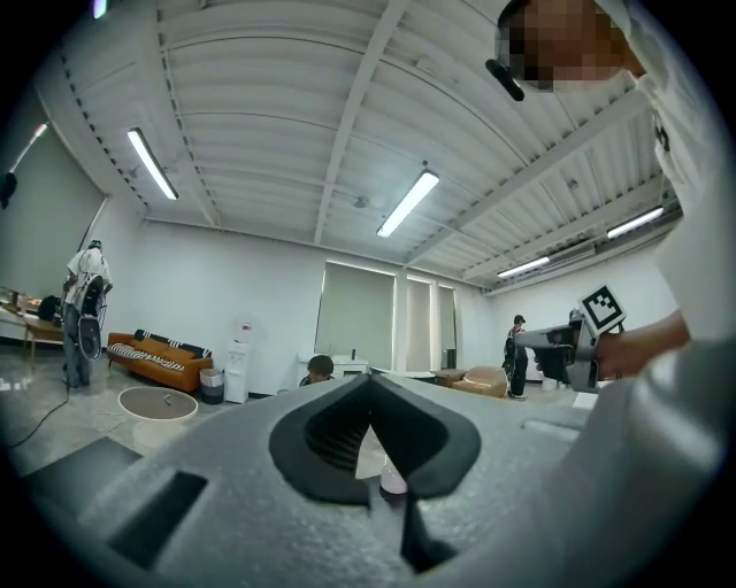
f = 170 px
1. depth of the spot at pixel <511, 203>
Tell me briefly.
From the lens, the spot at pixel <511, 203> is about 188 cm away.
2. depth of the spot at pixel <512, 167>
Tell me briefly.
From the lens, the spot at pixel <512, 167> is about 137 cm away.
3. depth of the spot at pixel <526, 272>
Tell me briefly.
From the lens, the spot at pixel <526, 272> is about 357 cm away.
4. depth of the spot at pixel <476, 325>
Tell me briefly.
From the lens, the spot at pixel <476, 325> is about 429 cm away.
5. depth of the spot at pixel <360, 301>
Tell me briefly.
From the lens, the spot at pixel <360, 301> is about 339 cm away.
